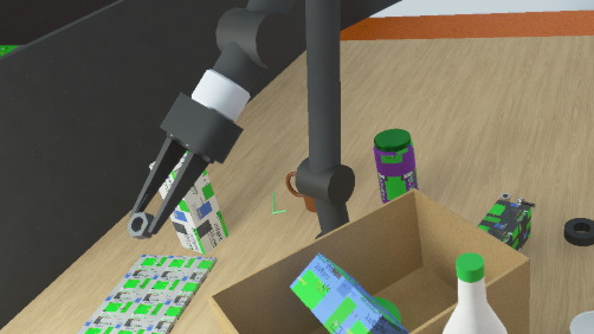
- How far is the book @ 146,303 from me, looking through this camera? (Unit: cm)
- 113.5 cm
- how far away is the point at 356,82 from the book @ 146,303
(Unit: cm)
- 101.6 cm
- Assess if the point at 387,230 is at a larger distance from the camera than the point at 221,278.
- no
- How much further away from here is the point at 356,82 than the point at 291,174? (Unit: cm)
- 57.6 cm
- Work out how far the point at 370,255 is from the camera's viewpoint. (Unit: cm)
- 98.6 cm
